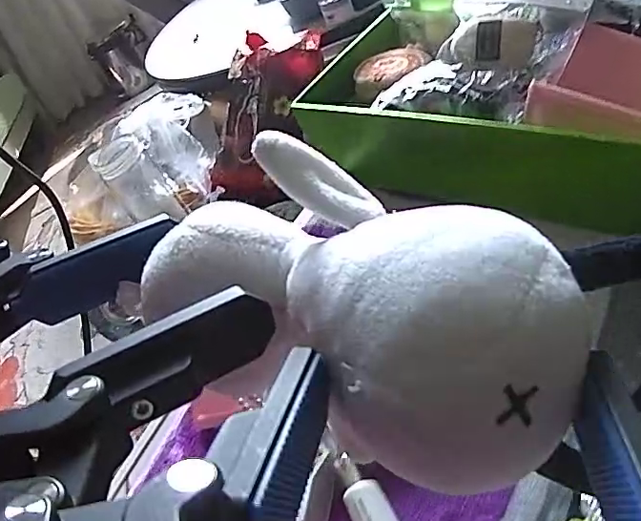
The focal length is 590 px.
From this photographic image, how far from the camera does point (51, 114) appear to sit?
2473 mm

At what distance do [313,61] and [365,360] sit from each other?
685 mm

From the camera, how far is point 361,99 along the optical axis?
42.3cm

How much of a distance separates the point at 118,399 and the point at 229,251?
5.0cm

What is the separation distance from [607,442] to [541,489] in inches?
6.86

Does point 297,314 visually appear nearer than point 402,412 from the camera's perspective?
No

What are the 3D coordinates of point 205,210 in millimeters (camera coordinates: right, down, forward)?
(-32, -13, 157)

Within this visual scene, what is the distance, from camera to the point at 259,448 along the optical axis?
0.286ft

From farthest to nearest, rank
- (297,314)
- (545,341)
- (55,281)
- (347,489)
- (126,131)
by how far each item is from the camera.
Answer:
(126,131)
(347,489)
(55,281)
(297,314)
(545,341)

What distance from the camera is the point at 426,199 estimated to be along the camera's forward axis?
386 millimetres

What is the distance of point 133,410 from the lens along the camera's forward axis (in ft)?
0.372

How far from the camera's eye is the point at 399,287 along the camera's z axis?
106 mm

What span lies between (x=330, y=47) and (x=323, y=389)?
2.945 ft

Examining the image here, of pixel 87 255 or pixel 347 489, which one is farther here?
pixel 347 489

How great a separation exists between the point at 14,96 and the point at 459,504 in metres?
2.523

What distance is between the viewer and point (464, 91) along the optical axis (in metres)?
0.318

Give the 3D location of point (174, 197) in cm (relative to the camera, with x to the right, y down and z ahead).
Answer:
(-19.5, -7.8, 75.2)

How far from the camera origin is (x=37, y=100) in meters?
2.413

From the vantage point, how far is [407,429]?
10.0 centimetres

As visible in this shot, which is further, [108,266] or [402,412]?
[108,266]

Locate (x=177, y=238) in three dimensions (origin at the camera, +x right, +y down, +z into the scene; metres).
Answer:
(-0.038, -0.005, 0.153)

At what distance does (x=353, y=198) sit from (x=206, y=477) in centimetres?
8.4

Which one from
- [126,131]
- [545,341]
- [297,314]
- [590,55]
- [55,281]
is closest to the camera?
[545,341]
